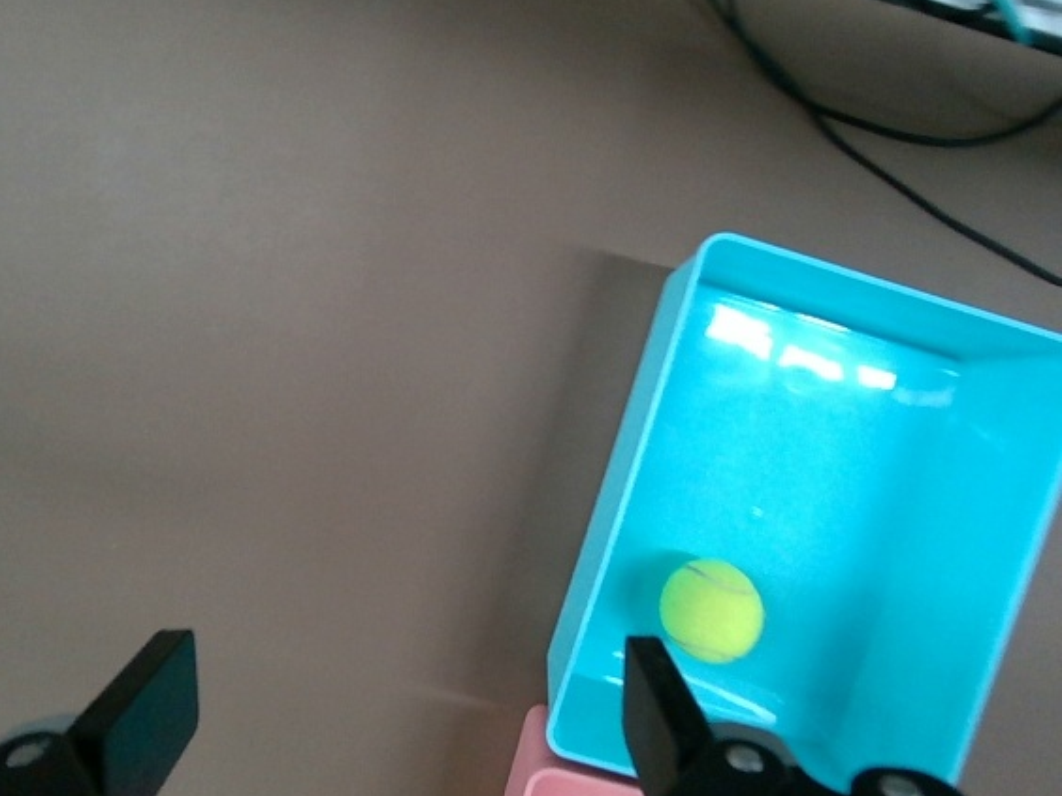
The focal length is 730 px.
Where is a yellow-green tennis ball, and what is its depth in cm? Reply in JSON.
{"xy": [712, 610], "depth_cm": 46.2}
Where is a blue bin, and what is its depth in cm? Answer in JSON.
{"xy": [838, 431], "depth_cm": 51.5}
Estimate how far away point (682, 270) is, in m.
0.454
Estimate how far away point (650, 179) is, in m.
0.507
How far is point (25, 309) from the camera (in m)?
0.516
